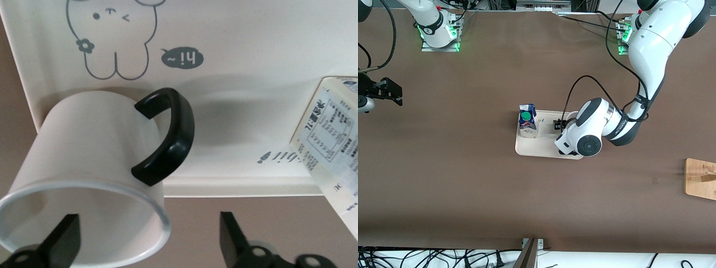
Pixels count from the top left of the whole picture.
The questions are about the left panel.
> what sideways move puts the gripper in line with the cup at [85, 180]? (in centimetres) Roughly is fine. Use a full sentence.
Measured sideways from the fingers, the position of the cup at [85, 180] is 3cm to the left.
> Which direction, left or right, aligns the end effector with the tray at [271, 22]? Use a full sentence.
Compared with the jaws, the tray at [271, 22] is off to the right.
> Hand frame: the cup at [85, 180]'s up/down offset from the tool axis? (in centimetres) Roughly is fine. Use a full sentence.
The vertical component of the cup at [85, 180]'s offset from the gripper axis, in the wrist image, is 4cm up.
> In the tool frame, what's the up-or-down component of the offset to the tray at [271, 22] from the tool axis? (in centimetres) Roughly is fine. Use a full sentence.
According to the wrist camera, the tray at [271, 22] sits relative to the claw's center line at 13cm up.
